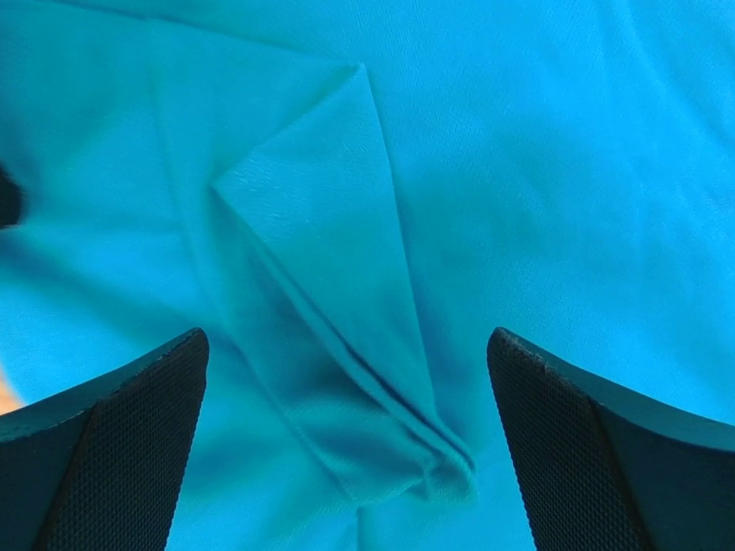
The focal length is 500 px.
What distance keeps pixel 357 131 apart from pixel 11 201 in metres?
0.111

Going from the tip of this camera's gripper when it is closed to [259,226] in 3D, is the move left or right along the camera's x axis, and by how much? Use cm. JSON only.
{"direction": "left", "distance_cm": 3.2}

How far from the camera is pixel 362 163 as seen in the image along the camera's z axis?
6.79 inches

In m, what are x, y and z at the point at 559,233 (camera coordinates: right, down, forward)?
(0.073, -0.016, 0.189)

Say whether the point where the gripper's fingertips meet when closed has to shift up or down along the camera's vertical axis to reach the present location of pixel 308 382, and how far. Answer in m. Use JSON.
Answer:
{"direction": "down", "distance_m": 0.022}

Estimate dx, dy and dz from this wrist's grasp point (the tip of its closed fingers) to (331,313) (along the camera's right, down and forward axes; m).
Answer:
(-0.007, -0.003, 0.026)

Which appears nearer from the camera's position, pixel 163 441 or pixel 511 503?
pixel 163 441

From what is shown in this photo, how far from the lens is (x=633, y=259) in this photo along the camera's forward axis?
0.196 metres

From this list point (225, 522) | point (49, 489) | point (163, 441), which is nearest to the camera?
point (49, 489)

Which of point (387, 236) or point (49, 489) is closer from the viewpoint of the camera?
point (49, 489)

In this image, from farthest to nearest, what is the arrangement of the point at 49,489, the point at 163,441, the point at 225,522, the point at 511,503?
the point at 511,503 → the point at 225,522 → the point at 163,441 → the point at 49,489

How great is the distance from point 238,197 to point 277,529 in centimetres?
12.2

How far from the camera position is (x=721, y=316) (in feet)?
0.679

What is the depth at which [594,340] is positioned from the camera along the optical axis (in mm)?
198

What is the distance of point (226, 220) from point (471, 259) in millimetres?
89

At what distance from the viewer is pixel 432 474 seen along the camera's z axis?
191mm

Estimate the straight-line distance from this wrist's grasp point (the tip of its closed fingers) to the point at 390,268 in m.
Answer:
0.037

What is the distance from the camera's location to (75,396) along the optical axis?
8.9 centimetres

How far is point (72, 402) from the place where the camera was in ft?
0.283

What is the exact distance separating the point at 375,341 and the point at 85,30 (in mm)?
140

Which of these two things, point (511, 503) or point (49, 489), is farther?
point (511, 503)

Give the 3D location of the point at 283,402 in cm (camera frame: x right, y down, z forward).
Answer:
(-3.0, 4.5, 17.6)

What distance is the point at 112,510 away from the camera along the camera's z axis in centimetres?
8.8

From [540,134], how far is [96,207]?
6.21 inches

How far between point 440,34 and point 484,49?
17 millimetres

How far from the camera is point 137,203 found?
0.527ft

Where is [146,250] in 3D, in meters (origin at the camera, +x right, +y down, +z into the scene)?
(-0.074, -0.008, 0.163)
